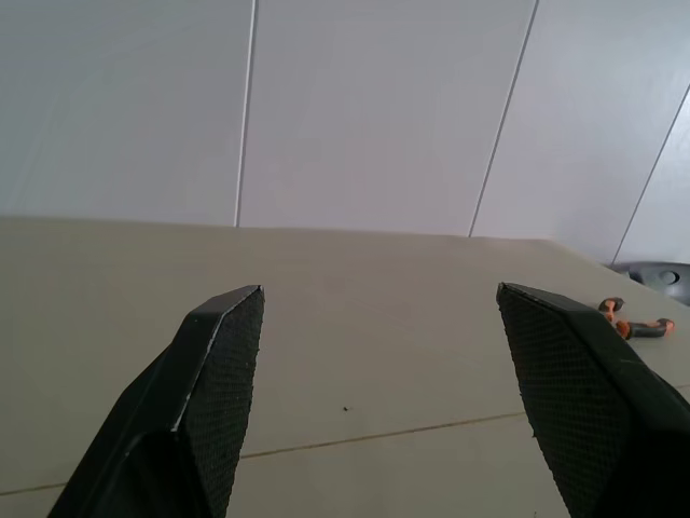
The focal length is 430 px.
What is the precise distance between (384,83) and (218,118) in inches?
8.59

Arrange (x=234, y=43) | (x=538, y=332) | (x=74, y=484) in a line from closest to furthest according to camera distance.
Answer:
1. (x=74, y=484)
2. (x=538, y=332)
3. (x=234, y=43)

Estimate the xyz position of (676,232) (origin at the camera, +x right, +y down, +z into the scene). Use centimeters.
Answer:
(70.3, -5.3, 88.2)

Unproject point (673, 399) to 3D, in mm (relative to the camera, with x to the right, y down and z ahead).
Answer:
(46, 20, 59)

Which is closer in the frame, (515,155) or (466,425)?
(466,425)

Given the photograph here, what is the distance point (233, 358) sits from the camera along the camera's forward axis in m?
0.080

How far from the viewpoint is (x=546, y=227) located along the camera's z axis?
76.3 centimetres

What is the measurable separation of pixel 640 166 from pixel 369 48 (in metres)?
0.595

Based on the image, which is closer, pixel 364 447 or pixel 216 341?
pixel 216 341

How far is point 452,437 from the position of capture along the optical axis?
10.41 inches

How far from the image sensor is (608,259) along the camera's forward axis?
848mm

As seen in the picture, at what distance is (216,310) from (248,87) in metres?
0.485

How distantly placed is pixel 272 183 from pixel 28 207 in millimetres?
281

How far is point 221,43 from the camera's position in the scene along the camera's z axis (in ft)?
1.567

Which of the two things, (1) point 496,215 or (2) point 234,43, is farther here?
(1) point 496,215

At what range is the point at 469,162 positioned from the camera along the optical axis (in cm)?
65.1

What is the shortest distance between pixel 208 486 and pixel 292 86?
519 millimetres

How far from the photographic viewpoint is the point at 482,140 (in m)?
0.644

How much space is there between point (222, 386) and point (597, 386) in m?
0.061

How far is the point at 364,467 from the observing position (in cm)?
23.2

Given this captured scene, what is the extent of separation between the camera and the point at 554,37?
2.028ft

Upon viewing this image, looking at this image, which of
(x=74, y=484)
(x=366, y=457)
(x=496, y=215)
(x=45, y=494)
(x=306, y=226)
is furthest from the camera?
(x=496, y=215)

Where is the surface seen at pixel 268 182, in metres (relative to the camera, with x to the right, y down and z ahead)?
(-0.098, -0.099, 0.556)
